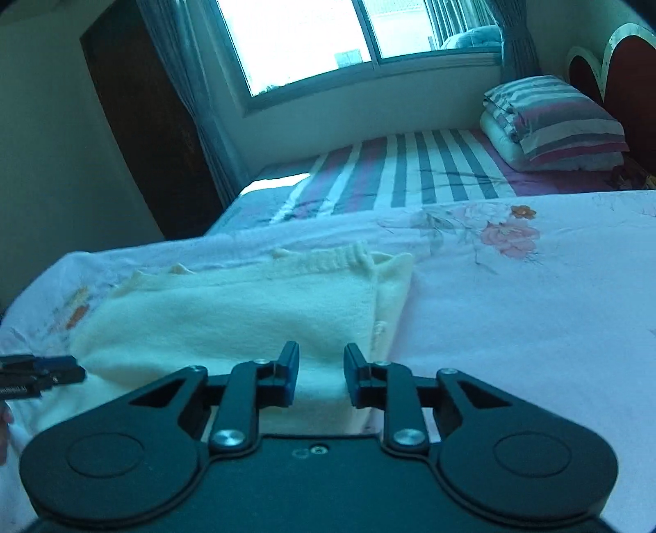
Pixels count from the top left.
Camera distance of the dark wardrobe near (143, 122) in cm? 180.6cm.
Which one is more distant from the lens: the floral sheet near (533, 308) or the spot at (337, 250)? The spot at (337, 250).
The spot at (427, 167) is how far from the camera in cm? 112.8cm.
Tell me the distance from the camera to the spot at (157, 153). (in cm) 196.8cm.
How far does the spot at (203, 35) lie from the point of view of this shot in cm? 133.6cm.
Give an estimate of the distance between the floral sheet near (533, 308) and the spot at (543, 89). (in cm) 124.0cm.
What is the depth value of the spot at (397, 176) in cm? 112.3cm.
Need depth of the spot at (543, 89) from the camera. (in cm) 79.6cm.
